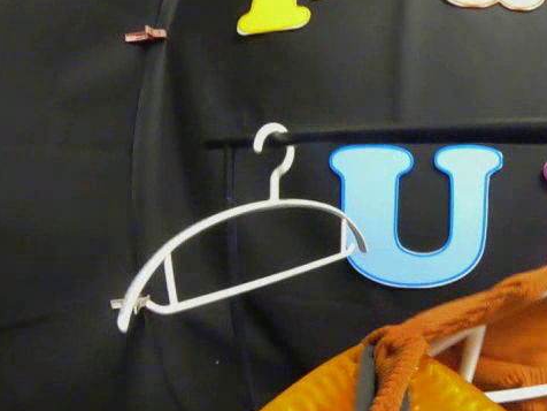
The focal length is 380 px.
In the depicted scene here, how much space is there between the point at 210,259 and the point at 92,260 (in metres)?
0.296

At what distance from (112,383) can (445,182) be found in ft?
3.191

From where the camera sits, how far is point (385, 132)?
283 millimetres

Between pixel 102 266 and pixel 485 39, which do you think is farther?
pixel 102 266

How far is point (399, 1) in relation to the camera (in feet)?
2.074

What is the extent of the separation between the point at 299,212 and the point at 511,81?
0.527m

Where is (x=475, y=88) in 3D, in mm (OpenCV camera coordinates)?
(375, -257, 590)

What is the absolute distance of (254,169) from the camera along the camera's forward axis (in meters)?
0.769

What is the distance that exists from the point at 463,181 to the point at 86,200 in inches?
32.09

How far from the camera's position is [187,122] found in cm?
86.8

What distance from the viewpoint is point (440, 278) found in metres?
0.644

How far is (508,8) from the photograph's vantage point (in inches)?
21.02

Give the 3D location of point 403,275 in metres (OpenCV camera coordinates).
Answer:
(0.248, 0.160, 0.675)

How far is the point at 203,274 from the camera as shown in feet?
2.864

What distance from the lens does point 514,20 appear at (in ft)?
1.748

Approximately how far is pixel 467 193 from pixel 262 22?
63.0 cm

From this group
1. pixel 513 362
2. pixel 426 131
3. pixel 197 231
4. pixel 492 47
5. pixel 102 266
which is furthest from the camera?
pixel 102 266

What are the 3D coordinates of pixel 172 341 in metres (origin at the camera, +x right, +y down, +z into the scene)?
(-0.294, 0.407, 0.912)

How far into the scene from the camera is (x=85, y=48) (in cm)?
73.1

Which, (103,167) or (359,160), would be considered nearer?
(359,160)

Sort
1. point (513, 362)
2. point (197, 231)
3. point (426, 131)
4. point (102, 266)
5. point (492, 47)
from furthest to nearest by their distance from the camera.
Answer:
point (102, 266), point (492, 47), point (197, 231), point (426, 131), point (513, 362)

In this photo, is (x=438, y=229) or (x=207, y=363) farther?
(x=207, y=363)

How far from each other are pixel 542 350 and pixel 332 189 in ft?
1.926
